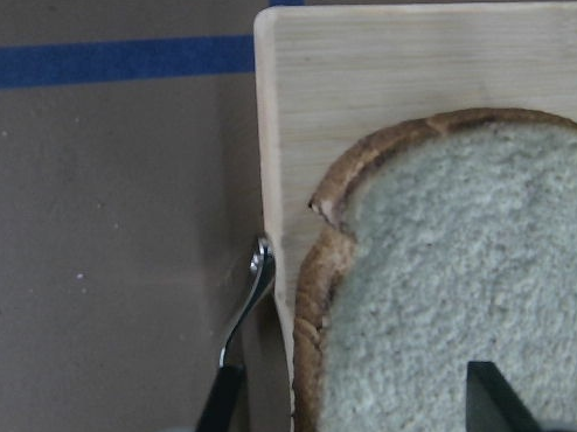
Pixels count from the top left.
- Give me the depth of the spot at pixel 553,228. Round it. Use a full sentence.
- The camera is separated from the spot at pixel 553,228 by 6in.
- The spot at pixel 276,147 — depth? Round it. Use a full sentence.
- The range from the camera to the spot at pixel 276,147 is 6in.
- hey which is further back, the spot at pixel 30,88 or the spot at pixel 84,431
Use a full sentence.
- Comparing the spot at pixel 30,88 with the spot at pixel 84,431, the object at greater depth is the spot at pixel 84,431.
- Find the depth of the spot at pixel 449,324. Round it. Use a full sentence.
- Along the camera's viewing axis, the spot at pixel 449,324 is 6in out.
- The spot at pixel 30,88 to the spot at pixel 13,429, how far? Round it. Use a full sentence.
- Going straight from the spot at pixel 30,88 to the spot at pixel 13,429 covers 4in.
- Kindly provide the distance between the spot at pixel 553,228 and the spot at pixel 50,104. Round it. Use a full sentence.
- The spot at pixel 553,228 and the spot at pixel 50,104 are 6in apart.
